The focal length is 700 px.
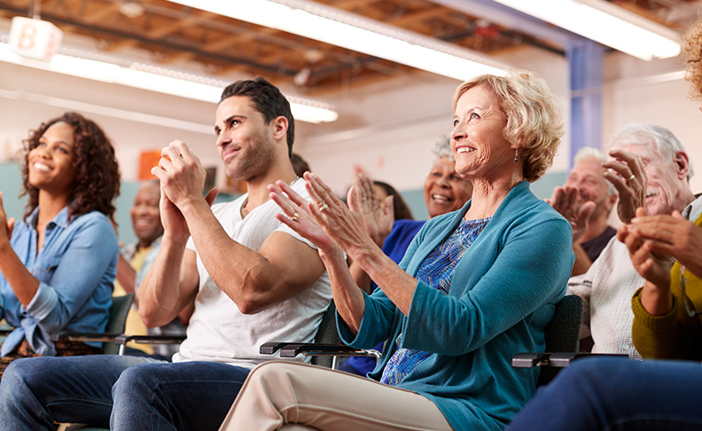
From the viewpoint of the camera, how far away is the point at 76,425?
2084mm

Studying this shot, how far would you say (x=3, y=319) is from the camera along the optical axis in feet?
9.71

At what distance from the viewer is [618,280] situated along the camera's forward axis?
218cm

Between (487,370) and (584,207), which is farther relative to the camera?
(584,207)

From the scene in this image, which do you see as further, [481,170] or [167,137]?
[167,137]

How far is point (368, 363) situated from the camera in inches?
102

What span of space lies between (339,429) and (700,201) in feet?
4.10

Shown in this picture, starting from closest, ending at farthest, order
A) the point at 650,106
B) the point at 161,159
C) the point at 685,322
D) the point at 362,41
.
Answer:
the point at 685,322
the point at 161,159
the point at 362,41
the point at 650,106

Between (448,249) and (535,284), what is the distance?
0.31 m

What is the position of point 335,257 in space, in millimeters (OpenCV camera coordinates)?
(-36, 96, 1614)

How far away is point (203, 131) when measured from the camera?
10062 millimetres

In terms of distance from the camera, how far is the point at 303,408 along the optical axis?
1.35 metres

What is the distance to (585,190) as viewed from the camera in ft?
11.4

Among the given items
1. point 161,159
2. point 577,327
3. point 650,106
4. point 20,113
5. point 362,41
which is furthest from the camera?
point 20,113

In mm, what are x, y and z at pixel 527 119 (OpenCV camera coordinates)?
(439, -239, 1748)

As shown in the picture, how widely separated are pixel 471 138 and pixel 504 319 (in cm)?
50

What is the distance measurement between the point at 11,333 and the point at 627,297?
2170mm

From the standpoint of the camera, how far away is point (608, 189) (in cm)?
347

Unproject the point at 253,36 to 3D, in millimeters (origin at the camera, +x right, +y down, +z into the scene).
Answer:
(-1112, -2027, 8000)

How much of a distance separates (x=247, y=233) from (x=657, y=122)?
18.3 ft

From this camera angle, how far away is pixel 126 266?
12.6ft

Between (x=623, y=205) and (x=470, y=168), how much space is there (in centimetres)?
67
